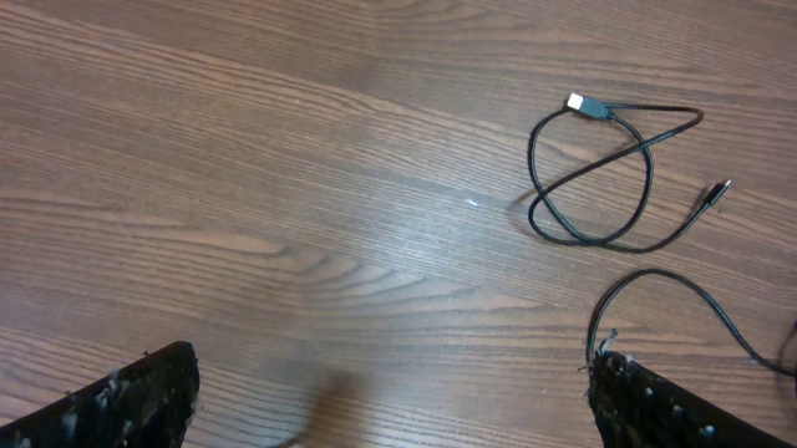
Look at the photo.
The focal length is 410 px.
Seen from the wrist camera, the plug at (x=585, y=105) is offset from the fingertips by 18.6 centimetres to the right.
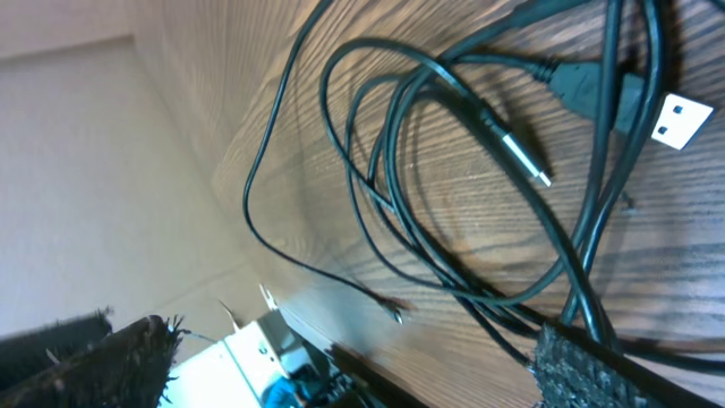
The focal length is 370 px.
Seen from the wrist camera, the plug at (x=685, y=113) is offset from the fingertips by 8.7 centimetres to the right.
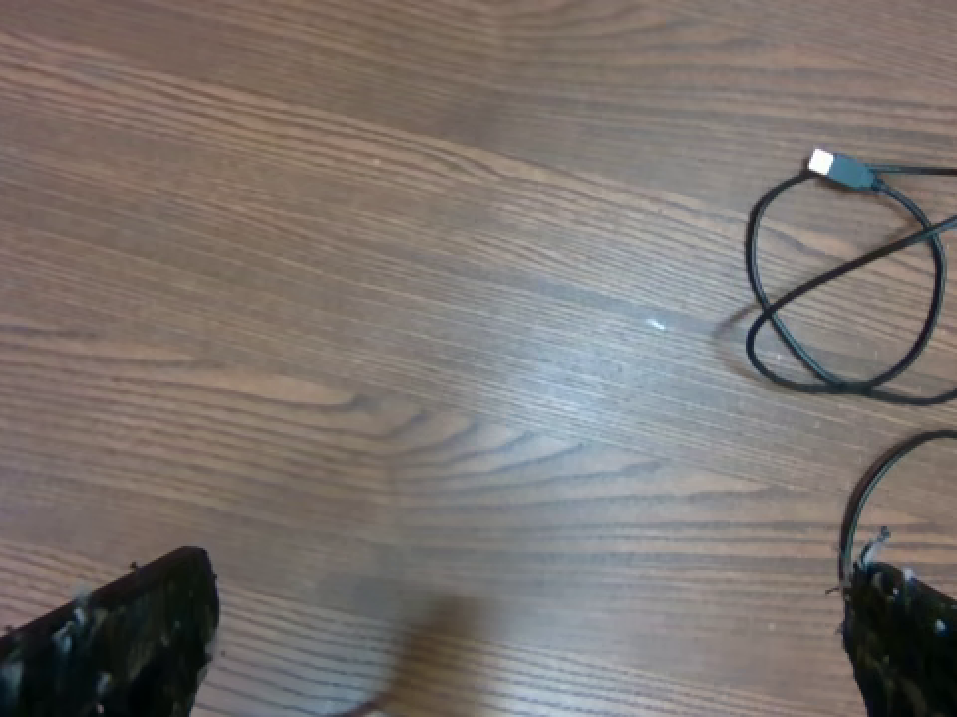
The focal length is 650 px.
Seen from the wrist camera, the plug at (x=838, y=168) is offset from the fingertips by 18.6 centimetres to the right.
